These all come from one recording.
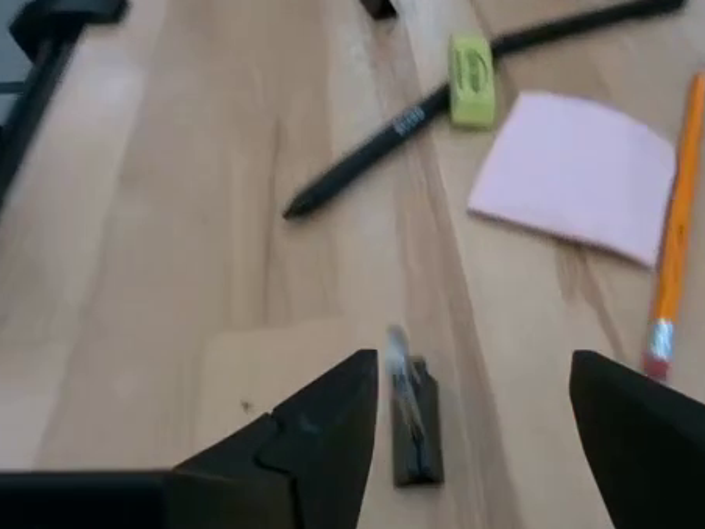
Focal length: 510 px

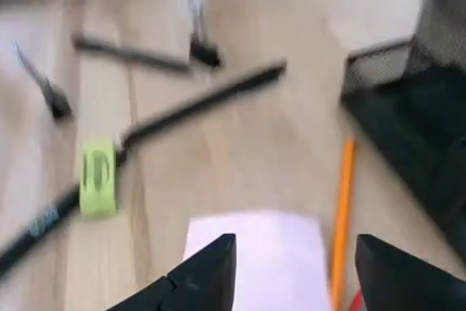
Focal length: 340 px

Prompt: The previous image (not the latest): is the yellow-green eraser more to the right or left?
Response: right

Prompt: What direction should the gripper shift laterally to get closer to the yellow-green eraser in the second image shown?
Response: left

